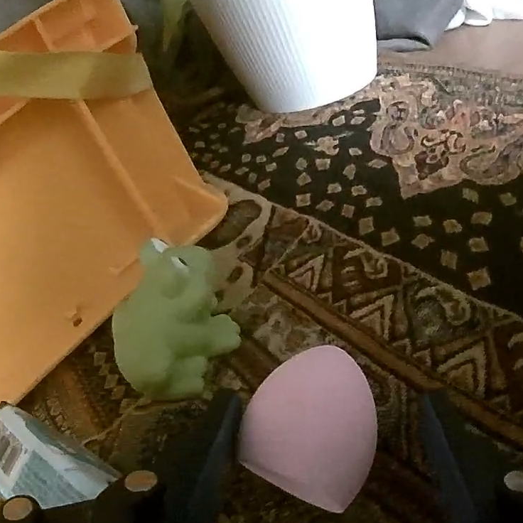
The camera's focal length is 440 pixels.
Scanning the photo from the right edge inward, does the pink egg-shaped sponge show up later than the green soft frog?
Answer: no
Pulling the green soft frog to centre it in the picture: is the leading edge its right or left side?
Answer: right
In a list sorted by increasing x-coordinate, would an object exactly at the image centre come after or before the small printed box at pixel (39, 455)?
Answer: after
